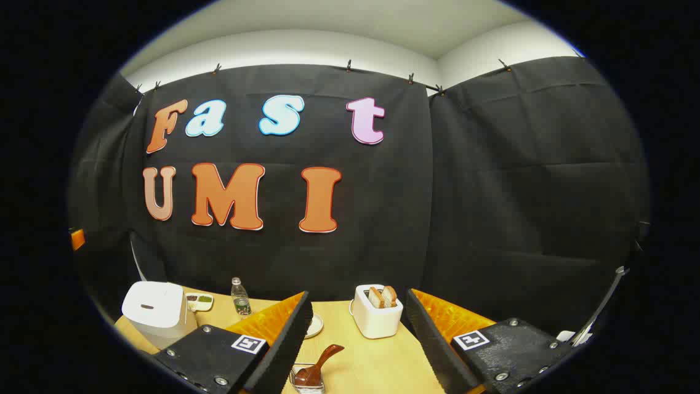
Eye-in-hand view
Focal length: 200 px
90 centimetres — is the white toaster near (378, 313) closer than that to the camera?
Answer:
Yes
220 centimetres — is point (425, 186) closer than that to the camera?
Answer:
Yes
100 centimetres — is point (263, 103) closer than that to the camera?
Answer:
Yes
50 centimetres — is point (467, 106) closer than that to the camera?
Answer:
No
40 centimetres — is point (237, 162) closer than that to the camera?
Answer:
No
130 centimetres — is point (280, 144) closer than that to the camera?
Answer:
Yes
